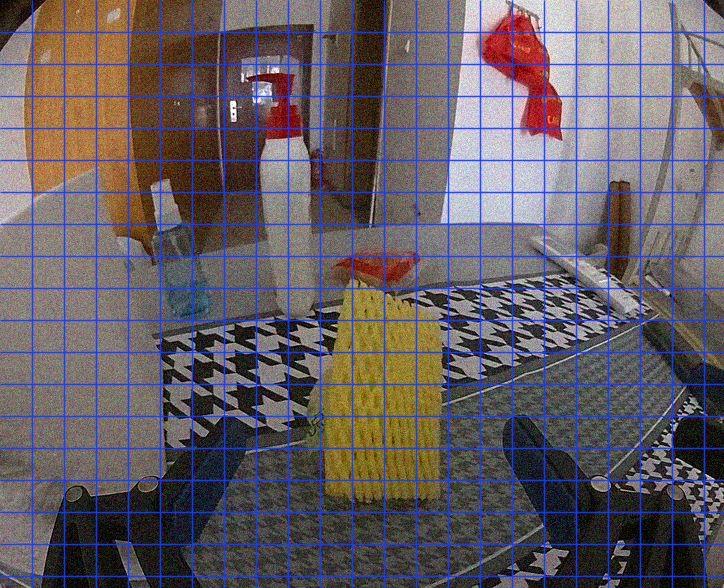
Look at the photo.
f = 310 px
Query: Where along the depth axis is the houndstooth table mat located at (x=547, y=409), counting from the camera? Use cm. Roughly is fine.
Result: 19cm
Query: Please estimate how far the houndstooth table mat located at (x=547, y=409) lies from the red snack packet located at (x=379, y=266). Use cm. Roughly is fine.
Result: 20cm
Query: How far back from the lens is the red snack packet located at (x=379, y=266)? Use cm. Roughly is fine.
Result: 30cm
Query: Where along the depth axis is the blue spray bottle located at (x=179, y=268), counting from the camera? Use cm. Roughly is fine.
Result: 24cm
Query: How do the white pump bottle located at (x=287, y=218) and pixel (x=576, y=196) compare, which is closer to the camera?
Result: the white pump bottle located at (x=287, y=218)
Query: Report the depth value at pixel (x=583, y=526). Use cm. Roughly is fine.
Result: 5cm
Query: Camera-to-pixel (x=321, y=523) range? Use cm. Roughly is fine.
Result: 13cm
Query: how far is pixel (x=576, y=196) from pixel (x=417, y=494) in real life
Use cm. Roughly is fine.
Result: 200cm
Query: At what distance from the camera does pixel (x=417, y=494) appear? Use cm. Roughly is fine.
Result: 13cm
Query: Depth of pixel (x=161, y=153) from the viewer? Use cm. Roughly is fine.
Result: 120cm
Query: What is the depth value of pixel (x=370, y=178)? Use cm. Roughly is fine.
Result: 267cm
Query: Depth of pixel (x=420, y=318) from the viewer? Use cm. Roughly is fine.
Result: 18cm
